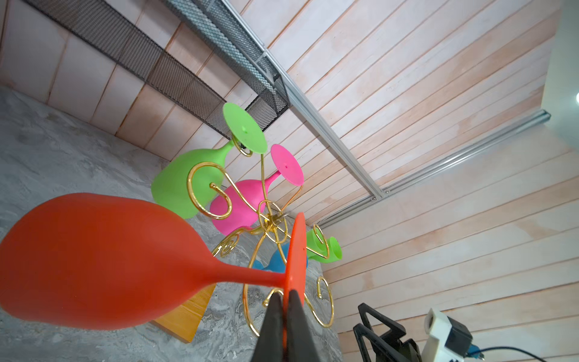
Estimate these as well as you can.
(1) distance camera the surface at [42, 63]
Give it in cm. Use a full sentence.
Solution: From the lens, the surface at [42, 63] is about 37.5 cm away.
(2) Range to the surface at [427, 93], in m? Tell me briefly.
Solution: The depth of the surface at [427, 93] is 0.597 m.
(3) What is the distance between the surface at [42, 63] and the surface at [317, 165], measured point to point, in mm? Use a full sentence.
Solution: In the real scene, the surface at [42, 63] and the surface at [317, 165] are separated by 702 mm, point to point.
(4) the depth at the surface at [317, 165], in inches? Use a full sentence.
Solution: The distance from the camera to the surface at [317, 165] is 29.9 in.
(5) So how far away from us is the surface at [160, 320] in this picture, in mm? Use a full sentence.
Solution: The camera is separated from the surface at [160, 320] by 376 mm.
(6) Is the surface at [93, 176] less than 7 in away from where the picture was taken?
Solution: No.
